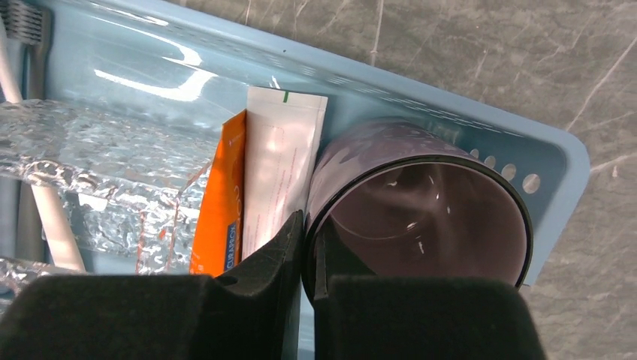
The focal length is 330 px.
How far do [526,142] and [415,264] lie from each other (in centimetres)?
7.8

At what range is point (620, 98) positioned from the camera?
0.20 m

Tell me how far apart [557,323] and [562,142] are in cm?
21.0

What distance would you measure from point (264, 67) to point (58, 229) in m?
0.16

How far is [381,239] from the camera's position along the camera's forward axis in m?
0.18

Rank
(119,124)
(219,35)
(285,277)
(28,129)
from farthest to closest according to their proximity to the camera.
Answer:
(119,124), (28,129), (219,35), (285,277)

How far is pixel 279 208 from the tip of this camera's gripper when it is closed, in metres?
0.04

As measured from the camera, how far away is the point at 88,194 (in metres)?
0.12

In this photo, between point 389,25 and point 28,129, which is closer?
point 28,129

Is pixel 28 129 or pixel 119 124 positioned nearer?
pixel 28 129

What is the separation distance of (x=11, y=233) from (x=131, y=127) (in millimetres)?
112

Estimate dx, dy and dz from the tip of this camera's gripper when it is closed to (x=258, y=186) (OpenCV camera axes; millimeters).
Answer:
(-31, -14, 32)

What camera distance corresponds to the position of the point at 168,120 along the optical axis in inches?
7.54

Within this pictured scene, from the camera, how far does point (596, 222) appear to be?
0.23m

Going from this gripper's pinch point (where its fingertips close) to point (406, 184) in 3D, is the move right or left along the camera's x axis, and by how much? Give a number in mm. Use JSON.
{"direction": "right", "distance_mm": 53}

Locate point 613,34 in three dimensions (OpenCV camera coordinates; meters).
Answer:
(0.172, -0.086, 0.192)

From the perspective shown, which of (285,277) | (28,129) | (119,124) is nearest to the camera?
(285,277)

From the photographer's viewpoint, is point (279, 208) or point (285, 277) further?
point (279, 208)

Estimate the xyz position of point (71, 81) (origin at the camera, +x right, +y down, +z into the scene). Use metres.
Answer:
(-0.142, -0.055, 0.181)

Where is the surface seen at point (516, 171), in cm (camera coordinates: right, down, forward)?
(9.0, -0.3, 15.2)

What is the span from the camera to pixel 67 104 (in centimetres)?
18.0

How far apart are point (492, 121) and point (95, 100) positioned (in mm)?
206

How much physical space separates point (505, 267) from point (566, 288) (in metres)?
0.17

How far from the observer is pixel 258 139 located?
0.18 metres

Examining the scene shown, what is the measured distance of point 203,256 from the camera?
18.3 cm

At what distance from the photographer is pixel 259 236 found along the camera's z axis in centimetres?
18.3

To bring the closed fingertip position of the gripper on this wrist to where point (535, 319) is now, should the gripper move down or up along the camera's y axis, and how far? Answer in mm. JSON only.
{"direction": "down", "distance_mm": 93}
